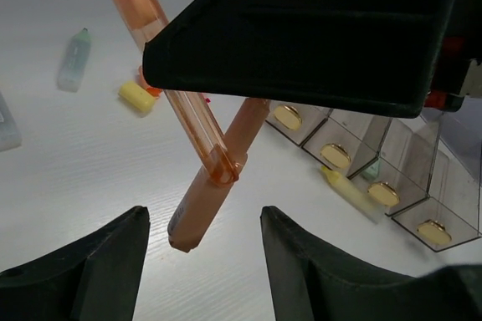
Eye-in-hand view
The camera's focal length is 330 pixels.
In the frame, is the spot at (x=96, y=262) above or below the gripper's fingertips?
In the frame, the spot at (x=96, y=262) is below the gripper's fingertips.
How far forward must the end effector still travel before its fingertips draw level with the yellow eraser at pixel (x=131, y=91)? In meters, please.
Still 0.234 meters.
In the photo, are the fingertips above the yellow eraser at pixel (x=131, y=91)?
No.
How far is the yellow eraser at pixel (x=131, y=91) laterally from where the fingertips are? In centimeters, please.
Around 9.2 centimeters left.
